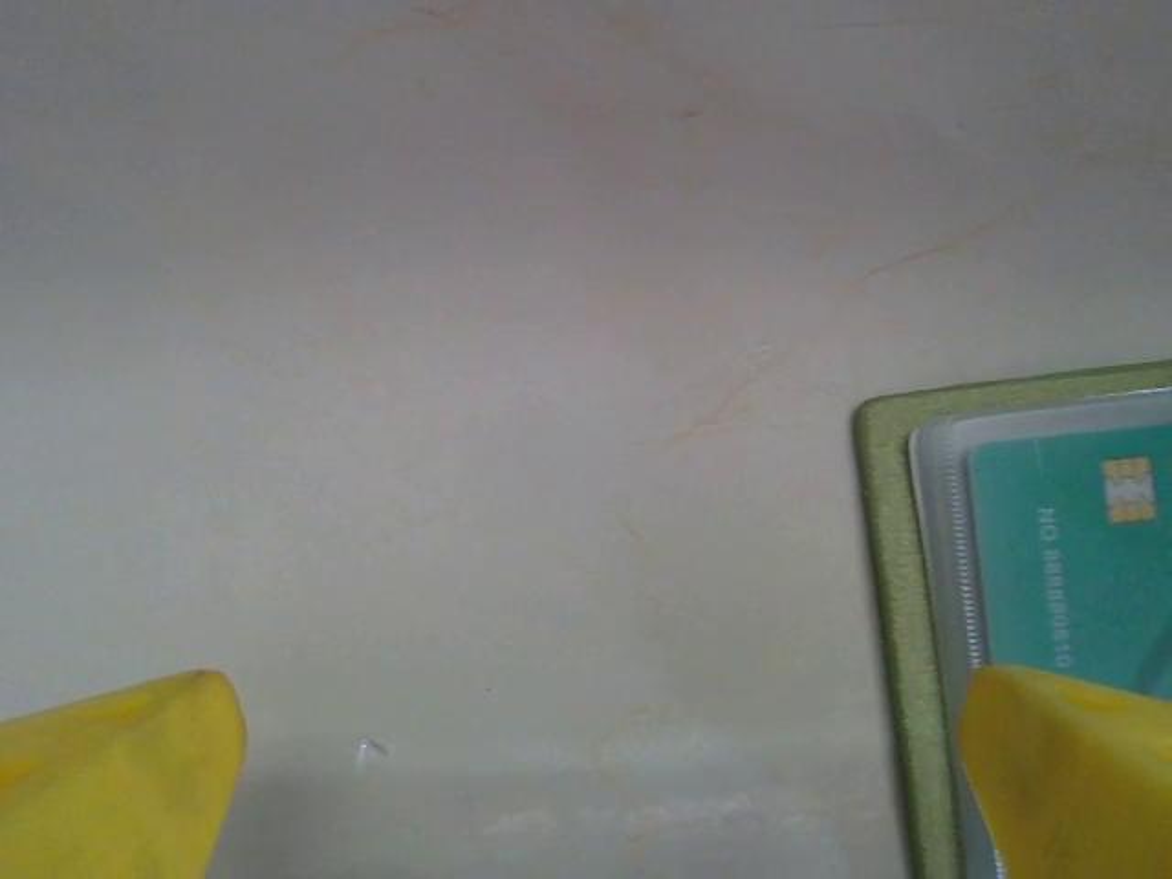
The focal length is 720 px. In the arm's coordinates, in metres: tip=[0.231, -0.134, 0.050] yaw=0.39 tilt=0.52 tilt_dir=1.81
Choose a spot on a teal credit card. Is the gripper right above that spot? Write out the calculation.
Teal credit card: pixel (1072, 522)
Spot straight below the gripper: (582, 645)
Gap right in the image ~ 0.084 m
Gap up in the image ~ 0.021 m
Image right, in the arm's axes = (cos(yaw), sin(yaw)) = (cos(0.39), sin(0.39)) = (0.925, 0.380)
Image up, in the arm's axes = (-sin(yaw), cos(yaw)) = (-0.380, 0.925)
Move = gap right * image right + gap up * image up = 0.084 * (0.925, 0.380) + 0.021 * (-0.380, 0.925) = (0.070, 0.051) m
Goal = tip + move = (0.231, -0.134) + (0.070, 0.051) = (0.301, -0.083) m
Distance to move = sqrt(0.070**2 + 0.051**2) = 0.087 m
Lined up (within 0.02 m)? 0.087 >= 0.02, so no
